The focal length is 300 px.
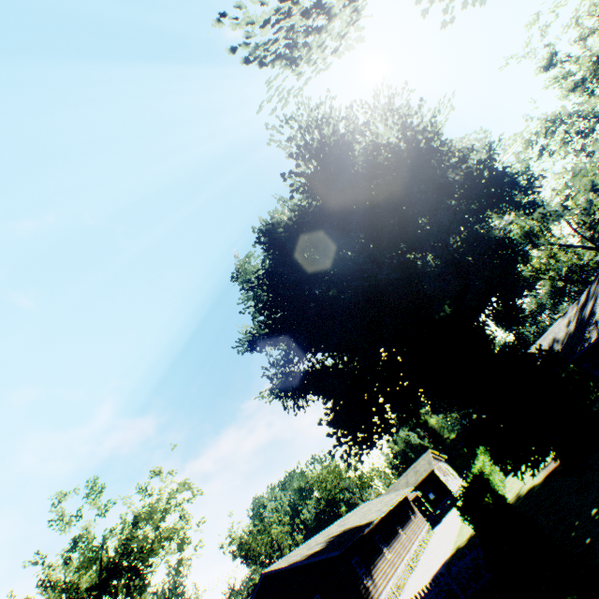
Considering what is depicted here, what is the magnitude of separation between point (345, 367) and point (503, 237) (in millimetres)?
20037

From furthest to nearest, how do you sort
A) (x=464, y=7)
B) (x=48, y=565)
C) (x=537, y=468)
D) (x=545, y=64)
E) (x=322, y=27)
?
(x=545, y=64) → (x=48, y=565) → (x=537, y=468) → (x=464, y=7) → (x=322, y=27)

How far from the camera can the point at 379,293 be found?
878 inches

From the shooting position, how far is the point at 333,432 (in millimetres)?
26484

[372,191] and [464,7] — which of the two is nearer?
[464,7]

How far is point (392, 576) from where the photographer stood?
23125 mm

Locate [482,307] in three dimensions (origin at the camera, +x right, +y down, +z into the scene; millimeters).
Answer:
(14023, 610, 22953)

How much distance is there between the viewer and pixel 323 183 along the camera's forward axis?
16250 millimetres

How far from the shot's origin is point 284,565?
69.5 ft

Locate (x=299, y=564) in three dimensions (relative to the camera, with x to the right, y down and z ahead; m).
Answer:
(0.03, 18.33, 20.69)

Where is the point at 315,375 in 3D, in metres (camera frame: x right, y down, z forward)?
(1.55, 7.23, 28.38)

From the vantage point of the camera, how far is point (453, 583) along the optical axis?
1297 cm

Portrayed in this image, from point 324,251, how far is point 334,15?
12.8 meters

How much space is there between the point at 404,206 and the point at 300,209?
6.97m

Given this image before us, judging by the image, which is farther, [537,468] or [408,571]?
[408,571]

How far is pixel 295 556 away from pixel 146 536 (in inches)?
469

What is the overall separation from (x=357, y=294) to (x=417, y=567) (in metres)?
24.5

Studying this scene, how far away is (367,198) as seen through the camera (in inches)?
755

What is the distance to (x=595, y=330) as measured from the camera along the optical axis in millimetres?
13398

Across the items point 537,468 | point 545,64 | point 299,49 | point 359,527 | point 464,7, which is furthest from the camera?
point 545,64

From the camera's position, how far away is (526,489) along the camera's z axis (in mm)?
19750

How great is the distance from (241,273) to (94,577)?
24.3 m

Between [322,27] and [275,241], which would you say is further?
[275,241]
